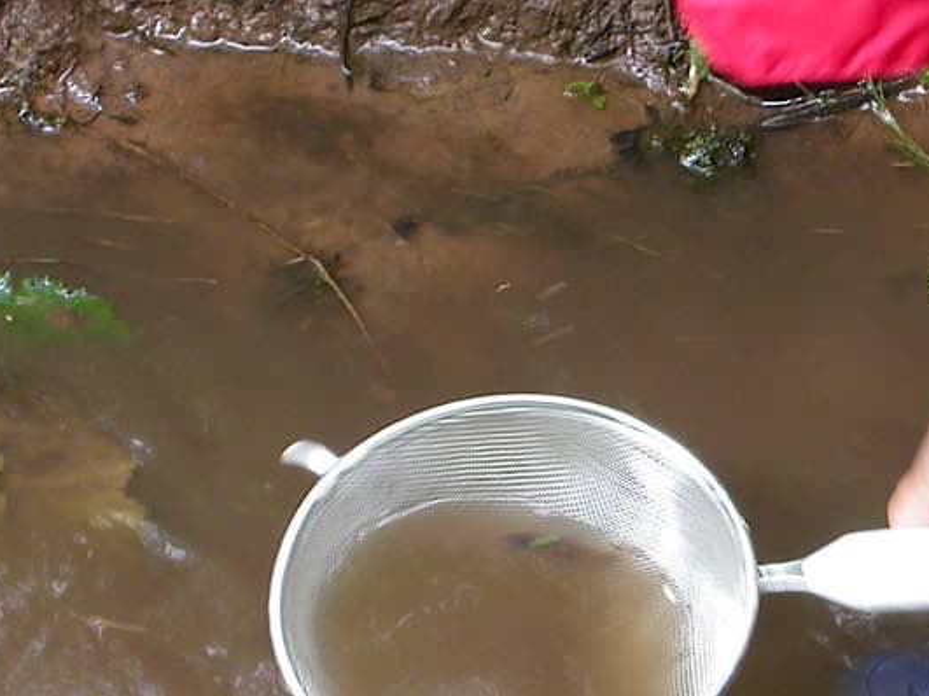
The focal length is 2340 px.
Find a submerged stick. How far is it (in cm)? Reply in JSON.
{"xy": [263, 228], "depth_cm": 101.3}
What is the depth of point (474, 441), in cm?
92.6
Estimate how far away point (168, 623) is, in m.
0.920
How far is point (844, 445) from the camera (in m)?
0.988
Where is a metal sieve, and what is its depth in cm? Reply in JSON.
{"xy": [646, 528], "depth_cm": 94.6}
